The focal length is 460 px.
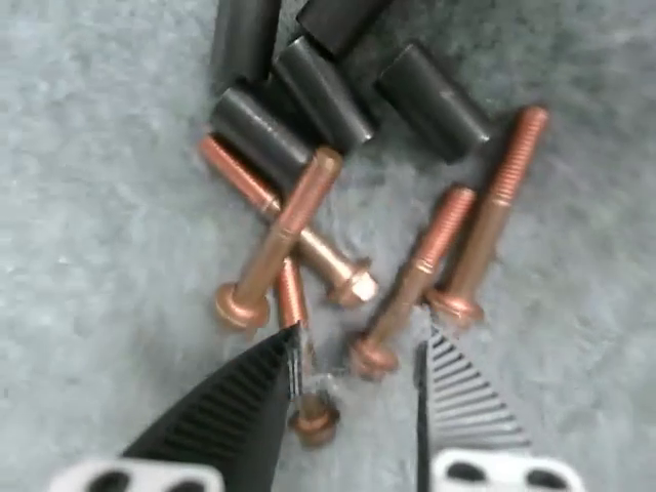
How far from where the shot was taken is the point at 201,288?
0.19 m

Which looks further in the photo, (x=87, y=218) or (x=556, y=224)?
(x=87, y=218)

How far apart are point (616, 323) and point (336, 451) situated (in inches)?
4.92

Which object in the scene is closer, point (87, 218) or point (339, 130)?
point (339, 130)

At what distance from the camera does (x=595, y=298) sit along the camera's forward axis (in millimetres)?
161

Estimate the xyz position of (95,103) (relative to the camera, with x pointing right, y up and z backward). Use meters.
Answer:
(-0.084, 0.052, -0.167)

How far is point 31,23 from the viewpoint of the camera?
0.16 m

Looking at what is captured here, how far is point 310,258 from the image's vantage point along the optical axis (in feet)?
0.54

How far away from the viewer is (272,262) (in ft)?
0.54

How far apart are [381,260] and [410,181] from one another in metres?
0.03

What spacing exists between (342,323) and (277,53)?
3.92 inches

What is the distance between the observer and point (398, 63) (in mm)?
133

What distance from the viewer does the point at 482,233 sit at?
15.0cm

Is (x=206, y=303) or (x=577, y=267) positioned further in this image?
(x=206, y=303)

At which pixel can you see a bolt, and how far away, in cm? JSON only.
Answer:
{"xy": [403, 291], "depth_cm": 16.4}

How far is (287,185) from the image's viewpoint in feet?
0.50

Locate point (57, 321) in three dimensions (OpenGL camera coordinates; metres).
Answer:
(-0.122, -0.033, -0.209)

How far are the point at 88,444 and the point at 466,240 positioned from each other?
0.21 meters
